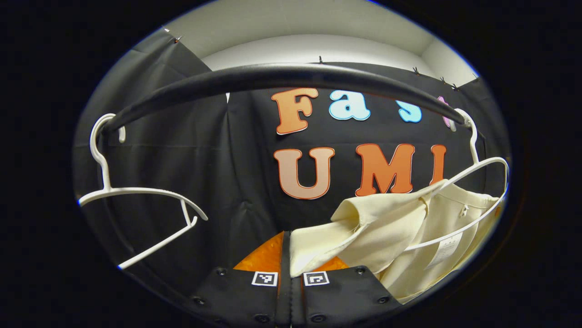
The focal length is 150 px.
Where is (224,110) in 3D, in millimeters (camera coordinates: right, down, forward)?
(-461, -430, 868)

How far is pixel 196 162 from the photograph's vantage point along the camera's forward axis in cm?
58.0

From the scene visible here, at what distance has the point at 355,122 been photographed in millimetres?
747

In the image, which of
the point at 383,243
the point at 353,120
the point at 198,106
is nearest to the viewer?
the point at 383,243

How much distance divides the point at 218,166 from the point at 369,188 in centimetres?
86.1

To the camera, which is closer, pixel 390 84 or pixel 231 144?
pixel 390 84

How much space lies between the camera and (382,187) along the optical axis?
705 millimetres

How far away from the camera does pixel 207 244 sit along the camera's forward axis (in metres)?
0.548

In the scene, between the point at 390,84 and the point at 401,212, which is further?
the point at 401,212

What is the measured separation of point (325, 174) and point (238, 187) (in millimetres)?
542

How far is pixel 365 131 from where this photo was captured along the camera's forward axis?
2.393 feet

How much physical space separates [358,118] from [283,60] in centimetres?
80.0

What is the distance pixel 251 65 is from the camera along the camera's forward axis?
0.226 ft

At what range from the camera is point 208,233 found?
0.583m

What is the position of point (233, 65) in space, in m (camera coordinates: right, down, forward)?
(-0.509, -1.008, 0.919)

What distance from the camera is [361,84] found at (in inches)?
3.20

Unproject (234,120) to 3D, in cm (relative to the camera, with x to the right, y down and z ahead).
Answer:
(-39.6, -35.9, 91.1)

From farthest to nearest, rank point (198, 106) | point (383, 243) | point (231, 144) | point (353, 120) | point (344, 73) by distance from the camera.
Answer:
1. point (231, 144)
2. point (353, 120)
3. point (198, 106)
4. point (383, 243)
5. point (344, 73)

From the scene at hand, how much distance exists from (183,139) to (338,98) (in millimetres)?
881

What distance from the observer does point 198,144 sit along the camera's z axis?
0.607 m

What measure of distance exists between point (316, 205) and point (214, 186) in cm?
58.7

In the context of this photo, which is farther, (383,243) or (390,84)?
(383,243)

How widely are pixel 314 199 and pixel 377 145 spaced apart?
0.505 metres
